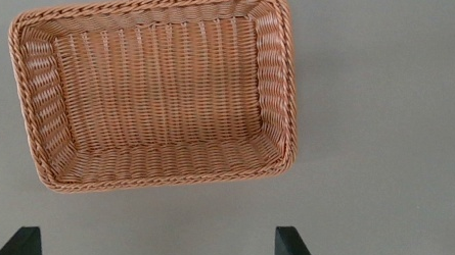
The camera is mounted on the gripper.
Operator: I'm trying to aim at the brown basket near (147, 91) — tell me the sideways and up/down shift.
Robot: 41 millimeters to the left, then 21 millimeters up
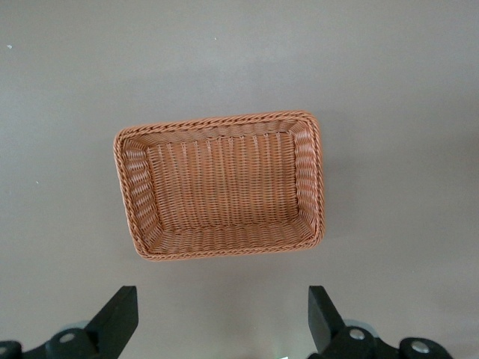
Operator: I'm trying to aim at the brown basket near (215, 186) — tell me the sideways and up/down shift.
Robot: 41 millimeters to the left, then 21 millimeters up
